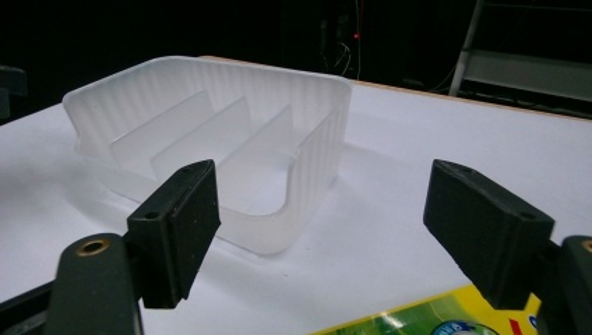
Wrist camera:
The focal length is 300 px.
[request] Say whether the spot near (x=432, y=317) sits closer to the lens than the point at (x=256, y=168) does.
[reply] Yes.
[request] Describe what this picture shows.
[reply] A translucent plastic container with dividers sits on a white table between two black gripper fingers, with part of a yellow and green item at the bottom edge and a dark background behind.
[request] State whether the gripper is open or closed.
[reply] It is open.
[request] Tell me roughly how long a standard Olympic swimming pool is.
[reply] An Olympic swimming pool is 50 metres long.
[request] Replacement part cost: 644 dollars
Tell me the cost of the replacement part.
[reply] The replacement part costs 644 dollars.
